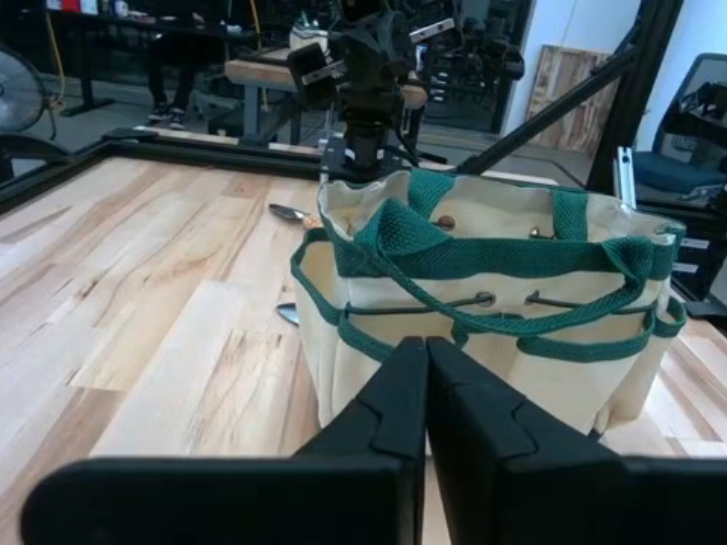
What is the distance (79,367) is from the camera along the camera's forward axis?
0.362m

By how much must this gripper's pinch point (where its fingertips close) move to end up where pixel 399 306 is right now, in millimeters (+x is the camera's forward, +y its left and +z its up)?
(112, -2, 5)

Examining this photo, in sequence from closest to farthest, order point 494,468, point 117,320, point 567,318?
1. point 494,468
2. point 567,318
3. point 117,320

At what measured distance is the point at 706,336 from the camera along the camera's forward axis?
53.3 cm

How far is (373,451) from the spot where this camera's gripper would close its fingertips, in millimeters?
51

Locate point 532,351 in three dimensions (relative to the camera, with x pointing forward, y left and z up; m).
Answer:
(0.226, -0.079, -0.037)

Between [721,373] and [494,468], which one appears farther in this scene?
[721,373]

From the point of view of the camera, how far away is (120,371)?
1.194 ft

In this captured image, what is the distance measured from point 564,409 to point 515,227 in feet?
0.425

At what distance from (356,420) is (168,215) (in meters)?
0.634

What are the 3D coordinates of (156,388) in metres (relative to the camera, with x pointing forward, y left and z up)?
(0.352, 0.146, -0.082)

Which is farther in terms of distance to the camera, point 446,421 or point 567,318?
point 567,318

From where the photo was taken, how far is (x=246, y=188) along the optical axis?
776 mm

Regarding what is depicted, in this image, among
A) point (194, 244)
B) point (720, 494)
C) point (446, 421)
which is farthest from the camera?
point (194, 244)

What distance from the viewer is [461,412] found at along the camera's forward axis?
72mm

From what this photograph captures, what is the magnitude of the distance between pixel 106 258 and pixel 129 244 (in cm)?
3.9

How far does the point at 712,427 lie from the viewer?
389 mm

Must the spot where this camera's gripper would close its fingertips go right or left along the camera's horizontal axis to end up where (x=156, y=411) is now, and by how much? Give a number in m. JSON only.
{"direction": "left", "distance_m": 0.153}

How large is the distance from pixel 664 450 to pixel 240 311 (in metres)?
0.368

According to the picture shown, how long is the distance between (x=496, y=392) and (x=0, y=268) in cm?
54.0

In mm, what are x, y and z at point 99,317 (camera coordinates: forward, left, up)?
(423, 224, -38)

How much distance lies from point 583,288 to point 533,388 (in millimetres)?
56

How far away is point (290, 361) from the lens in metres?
0.399

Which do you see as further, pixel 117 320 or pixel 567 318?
pixel 117 320

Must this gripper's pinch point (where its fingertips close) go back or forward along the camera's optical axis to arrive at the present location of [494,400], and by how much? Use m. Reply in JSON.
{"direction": "back", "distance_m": 0.037}

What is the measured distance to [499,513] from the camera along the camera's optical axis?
5.8cm

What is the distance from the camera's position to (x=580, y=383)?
235 millimetres
